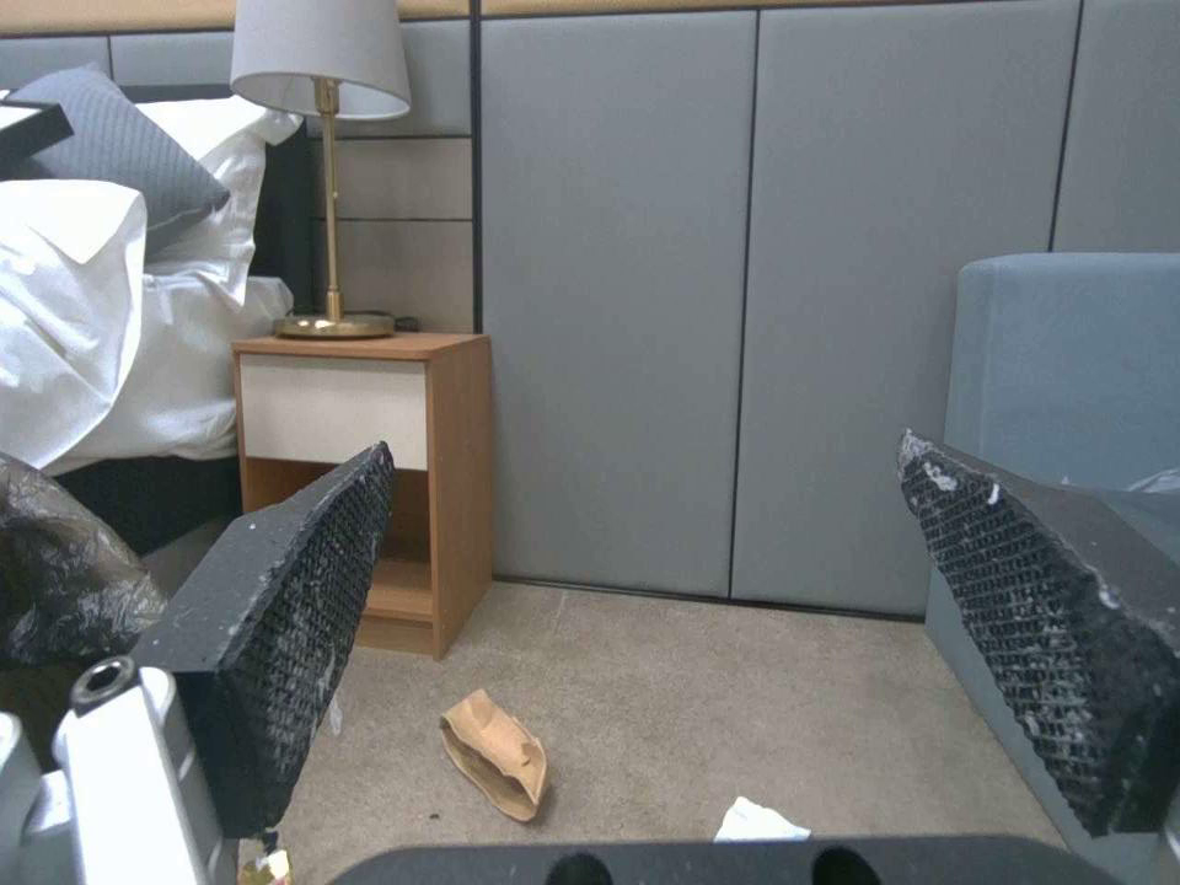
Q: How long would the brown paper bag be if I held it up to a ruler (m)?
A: 0.170
